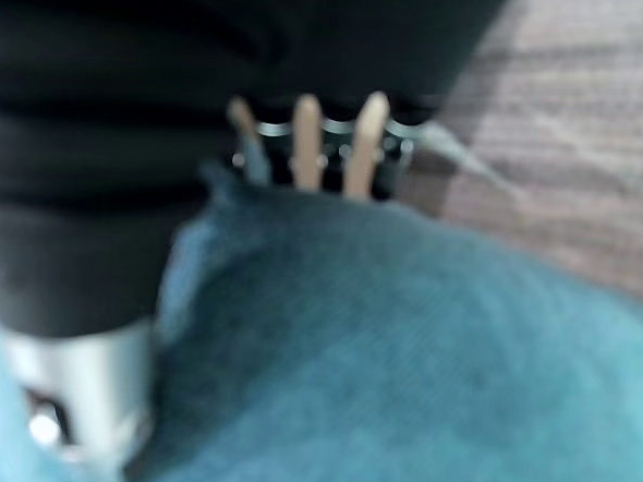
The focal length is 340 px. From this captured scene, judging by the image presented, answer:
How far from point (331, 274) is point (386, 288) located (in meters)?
0.016

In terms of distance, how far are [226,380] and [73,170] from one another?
0.187ft

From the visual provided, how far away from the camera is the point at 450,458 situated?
0.261 ft

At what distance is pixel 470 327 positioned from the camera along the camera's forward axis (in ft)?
0.302

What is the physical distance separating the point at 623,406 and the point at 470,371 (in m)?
0.043

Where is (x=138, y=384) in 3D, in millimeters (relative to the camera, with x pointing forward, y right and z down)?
(66, -36, 28)

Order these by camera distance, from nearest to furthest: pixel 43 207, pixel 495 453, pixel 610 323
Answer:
pixel 43 207 < pixel 495 453 < pixel 610 323

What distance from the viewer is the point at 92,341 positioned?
0.061 m

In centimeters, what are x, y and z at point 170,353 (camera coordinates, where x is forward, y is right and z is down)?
(8.8, -3.9, 2.9)

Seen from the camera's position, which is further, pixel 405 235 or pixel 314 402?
pixel 405 235

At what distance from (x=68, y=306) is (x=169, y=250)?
0.77 inches

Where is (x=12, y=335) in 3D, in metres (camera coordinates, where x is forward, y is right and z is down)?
(0.060, -0.056, 0.017)

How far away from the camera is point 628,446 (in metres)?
0.085

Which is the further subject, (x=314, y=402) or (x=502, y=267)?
(x=502, y=267)

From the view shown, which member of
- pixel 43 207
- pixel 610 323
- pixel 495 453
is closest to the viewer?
pixel 43 207

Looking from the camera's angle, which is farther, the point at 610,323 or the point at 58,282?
the point at 610,323

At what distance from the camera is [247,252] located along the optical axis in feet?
0.327

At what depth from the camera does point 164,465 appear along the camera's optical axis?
0.076 meters

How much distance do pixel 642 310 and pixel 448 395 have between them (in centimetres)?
8.0

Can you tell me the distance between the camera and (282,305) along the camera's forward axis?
92 millimetres

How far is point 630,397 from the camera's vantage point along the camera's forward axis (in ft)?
0.297

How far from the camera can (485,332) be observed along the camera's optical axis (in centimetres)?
9.2

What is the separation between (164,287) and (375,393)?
55mm
